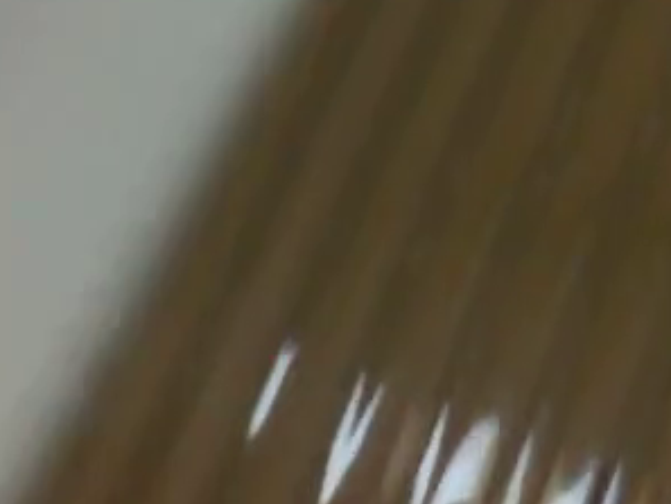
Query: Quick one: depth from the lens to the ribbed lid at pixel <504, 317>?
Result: ~38.3 centimeters
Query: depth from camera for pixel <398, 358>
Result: ~39.0 centimeters
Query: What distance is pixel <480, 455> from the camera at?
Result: ~36.8 centimeters
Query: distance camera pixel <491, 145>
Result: ~41.0 centimeters
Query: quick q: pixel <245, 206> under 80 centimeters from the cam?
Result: yep
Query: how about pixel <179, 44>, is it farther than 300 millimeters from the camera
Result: yep
